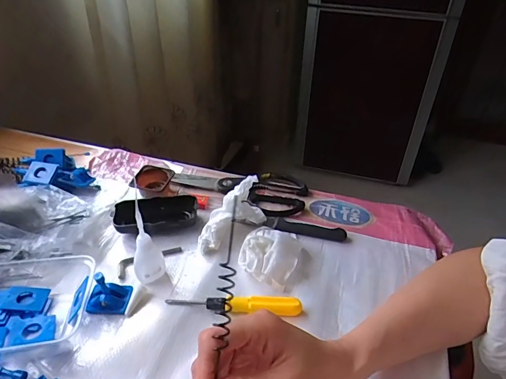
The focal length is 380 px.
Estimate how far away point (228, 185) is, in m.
0.566
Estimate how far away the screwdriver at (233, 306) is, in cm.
41.0
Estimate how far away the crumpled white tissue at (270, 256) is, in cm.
46.2
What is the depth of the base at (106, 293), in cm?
40.9
